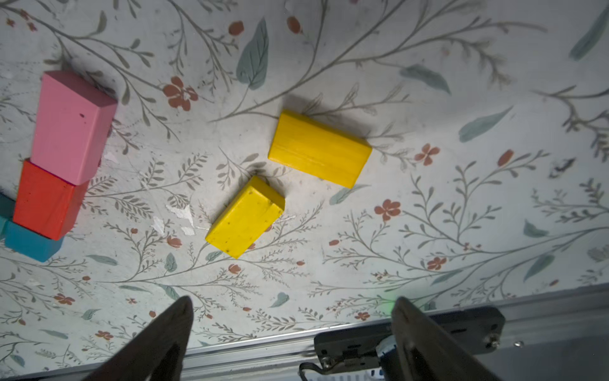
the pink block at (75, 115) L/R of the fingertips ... left
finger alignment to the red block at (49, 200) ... left: 17 cm, then up: 1 cm
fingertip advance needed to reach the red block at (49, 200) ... 6 cm
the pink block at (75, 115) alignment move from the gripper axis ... left: 13 cm, then up: 7 cm
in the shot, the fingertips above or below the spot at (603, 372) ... above
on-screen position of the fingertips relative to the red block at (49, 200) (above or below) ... below
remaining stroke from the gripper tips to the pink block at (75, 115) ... 6 cm
